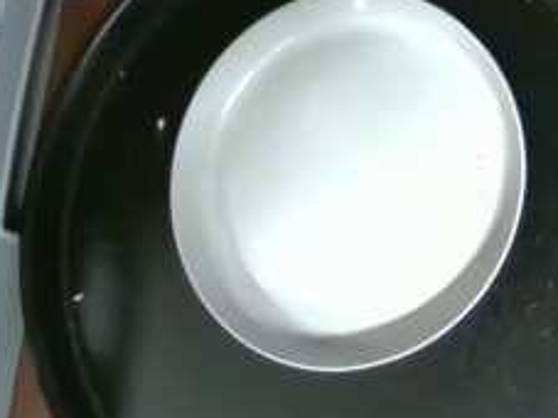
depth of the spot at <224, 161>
43.7 cm
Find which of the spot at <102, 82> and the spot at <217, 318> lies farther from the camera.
the spot at <102, 82>
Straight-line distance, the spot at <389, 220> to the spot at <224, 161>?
9.9 cm
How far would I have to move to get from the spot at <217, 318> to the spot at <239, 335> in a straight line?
1.5 cm
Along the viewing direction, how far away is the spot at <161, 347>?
45.1 cm
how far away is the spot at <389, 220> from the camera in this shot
39.6 cm
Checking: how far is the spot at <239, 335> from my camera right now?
40.8 cm
